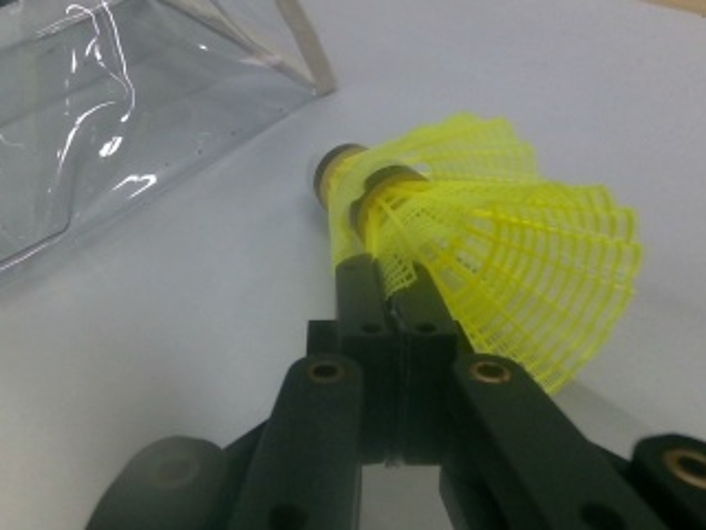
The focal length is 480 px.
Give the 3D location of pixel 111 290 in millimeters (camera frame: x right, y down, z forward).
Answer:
(-87, 9, 169)

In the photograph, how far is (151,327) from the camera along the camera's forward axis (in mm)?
158

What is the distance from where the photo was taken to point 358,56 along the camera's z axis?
0.253 metres

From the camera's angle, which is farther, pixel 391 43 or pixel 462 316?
pixel 391 43

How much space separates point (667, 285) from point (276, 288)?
125 millimetres

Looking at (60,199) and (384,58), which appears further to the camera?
(384,58)

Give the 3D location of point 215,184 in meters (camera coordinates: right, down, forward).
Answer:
(-0.058, -0.034, 0.200)

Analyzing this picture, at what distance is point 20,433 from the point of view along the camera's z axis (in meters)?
0.139

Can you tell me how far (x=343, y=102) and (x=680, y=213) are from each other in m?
0.145

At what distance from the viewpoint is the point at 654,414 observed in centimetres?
13.0

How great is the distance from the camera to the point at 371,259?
0.113 metres

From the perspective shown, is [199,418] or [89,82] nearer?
[199,418]

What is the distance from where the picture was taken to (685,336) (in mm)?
142

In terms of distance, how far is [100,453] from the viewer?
5.25 inches

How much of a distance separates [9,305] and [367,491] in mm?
143

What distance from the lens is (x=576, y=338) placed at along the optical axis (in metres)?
0.130

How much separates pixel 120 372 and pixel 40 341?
35 mm

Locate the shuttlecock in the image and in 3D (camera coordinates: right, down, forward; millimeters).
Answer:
[517,266], at (46, 0, 137)
